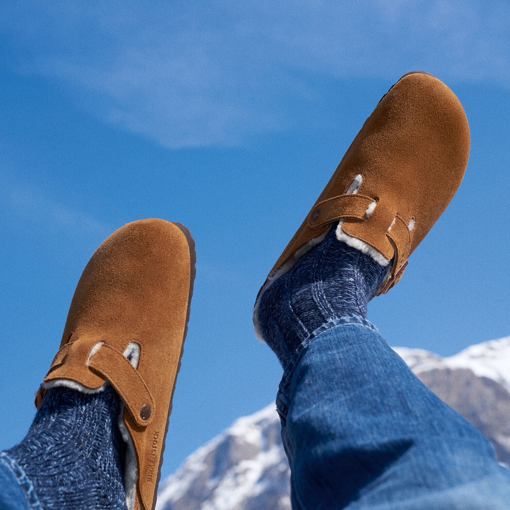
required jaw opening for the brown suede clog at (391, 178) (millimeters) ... 93
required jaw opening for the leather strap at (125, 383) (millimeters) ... 20
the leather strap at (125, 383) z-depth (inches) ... 23.8
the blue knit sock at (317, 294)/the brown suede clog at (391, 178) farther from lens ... brown suede clog
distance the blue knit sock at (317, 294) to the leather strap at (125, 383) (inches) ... 6.1
